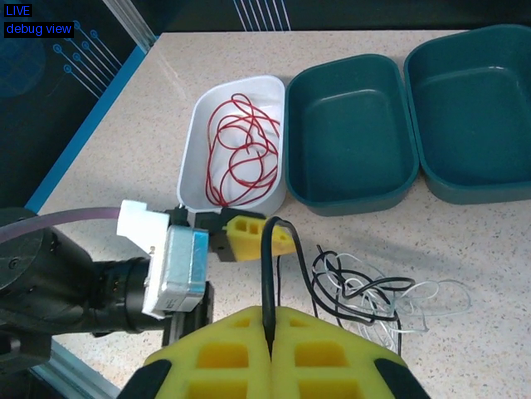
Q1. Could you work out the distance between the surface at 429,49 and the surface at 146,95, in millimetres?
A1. Around 577 millimeters, point to point.

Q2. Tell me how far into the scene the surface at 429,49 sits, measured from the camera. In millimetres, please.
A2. 457 millimeters or so.

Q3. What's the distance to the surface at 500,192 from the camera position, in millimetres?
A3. 349 millimeters, roughly.

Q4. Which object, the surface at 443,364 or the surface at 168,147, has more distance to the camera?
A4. The surface at 168,147 is farther.

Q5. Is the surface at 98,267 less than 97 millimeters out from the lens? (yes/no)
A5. no

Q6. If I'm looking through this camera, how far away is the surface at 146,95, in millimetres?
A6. Roughly 735 millimeters from the viewpoint.

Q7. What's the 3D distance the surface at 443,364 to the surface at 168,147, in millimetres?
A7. Estimated: 551 millimeters.

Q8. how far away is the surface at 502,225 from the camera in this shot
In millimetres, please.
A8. I'd estimate 380 millimeters.

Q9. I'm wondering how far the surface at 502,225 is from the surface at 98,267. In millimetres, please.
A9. 428 millimeters or so.

